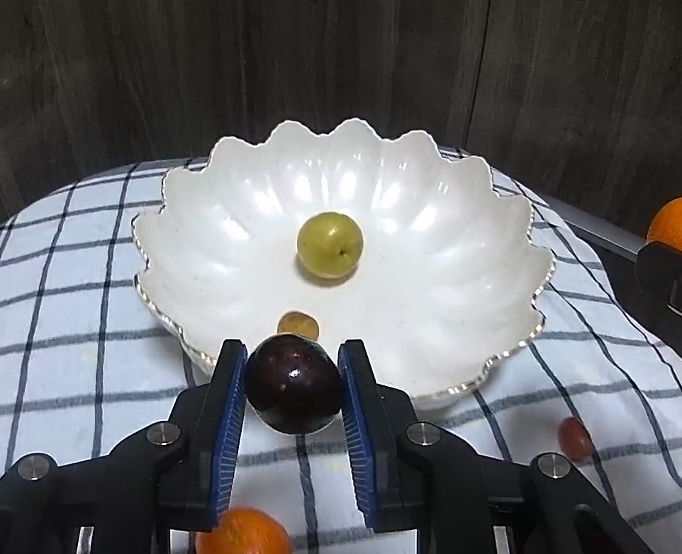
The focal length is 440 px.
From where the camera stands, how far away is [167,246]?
28.9 cm

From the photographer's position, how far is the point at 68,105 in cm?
41.6

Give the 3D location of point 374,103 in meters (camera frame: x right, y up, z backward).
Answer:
(0.052, 0.246, -0.585)

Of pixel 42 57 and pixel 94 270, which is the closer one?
pixel 94 270

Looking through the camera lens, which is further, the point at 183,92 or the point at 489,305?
the point at 183,92

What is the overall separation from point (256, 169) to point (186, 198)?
73mm

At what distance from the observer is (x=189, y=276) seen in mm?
298

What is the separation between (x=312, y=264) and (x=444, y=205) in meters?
0.136

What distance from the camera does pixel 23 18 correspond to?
0.308 metres

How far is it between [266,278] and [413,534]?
0.210 meters

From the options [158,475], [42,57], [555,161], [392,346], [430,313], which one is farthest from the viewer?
[555,161]

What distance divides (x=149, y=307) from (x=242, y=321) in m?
0.084

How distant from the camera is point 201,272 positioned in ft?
1.018

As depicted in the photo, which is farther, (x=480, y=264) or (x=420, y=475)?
(x=480, y=264)

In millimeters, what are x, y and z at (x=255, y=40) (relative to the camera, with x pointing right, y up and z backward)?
(-129, 377, -612)

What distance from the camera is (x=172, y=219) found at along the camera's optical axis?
303 millimetres

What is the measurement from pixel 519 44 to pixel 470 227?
266mm

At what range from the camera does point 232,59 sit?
2.054 feet

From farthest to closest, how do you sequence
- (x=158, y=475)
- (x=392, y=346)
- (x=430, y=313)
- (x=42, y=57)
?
1. (x=42, y=57)
2. (x=430, y=313)
3. (x=392, y=346)
4. (x=158, y=475)

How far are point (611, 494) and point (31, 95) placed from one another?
2.091 ft

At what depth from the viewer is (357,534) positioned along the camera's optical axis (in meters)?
0.204

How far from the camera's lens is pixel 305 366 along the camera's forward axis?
0.344 feet

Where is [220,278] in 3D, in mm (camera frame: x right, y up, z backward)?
(-90, -1, -318)
